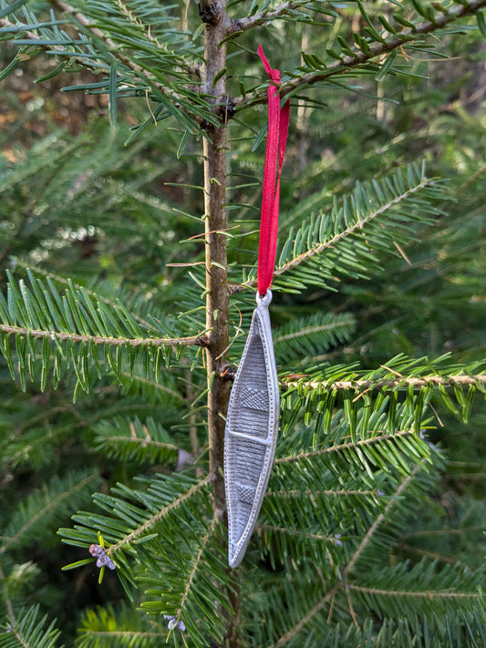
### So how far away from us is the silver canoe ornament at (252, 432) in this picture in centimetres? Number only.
22.3

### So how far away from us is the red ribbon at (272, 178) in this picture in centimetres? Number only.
21.5

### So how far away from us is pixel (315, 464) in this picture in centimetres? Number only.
25.1

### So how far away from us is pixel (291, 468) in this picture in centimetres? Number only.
25.0

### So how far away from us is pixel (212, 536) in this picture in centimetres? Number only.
24.0

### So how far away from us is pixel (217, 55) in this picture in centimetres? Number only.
21.5

